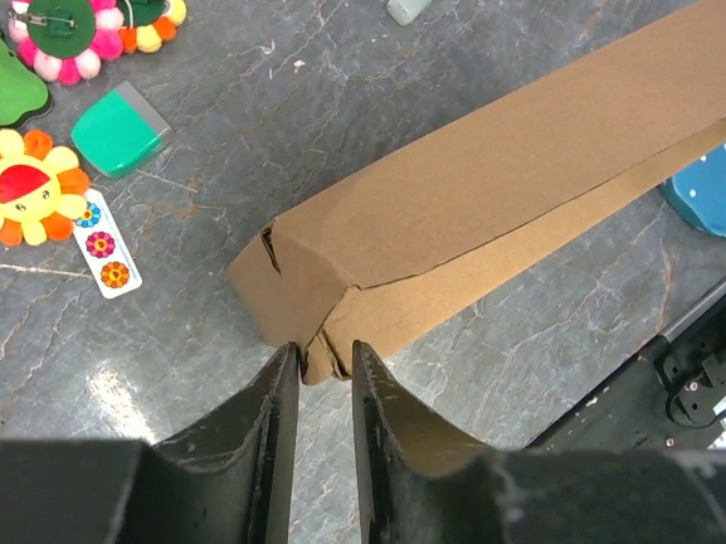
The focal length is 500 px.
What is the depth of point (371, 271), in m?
0.139
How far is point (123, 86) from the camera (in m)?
0.309
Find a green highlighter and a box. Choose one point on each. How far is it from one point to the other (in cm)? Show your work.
Green highlighter: at (120, 132), depth ≈ 30.8 cm
Box: at (391, 251), depth ≈ 14.3 cm
Gap across the image ≈ 17.4 cm
Depth gap = 30.8 - 14.3 = 16.5 cm
Straight-line distance = √(gap across the image² + depth gap²) = √(17.4² + 16.5²) = 24.0 cm
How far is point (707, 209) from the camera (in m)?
0.452
